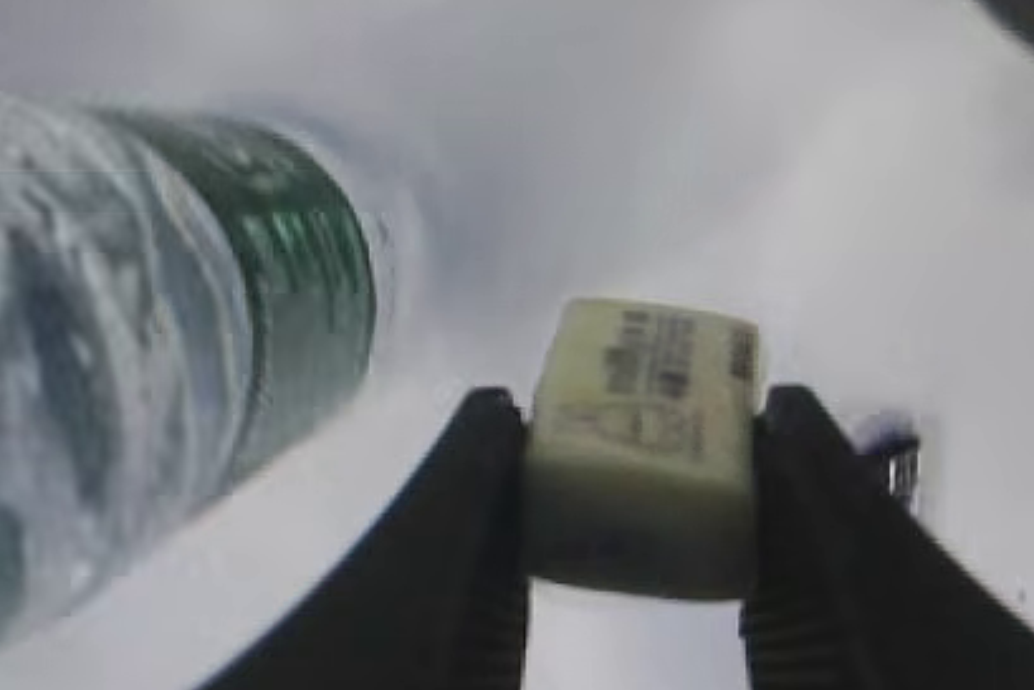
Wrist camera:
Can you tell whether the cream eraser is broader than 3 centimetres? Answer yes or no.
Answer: No.
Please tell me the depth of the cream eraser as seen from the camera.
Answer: 10.7 centimetres.
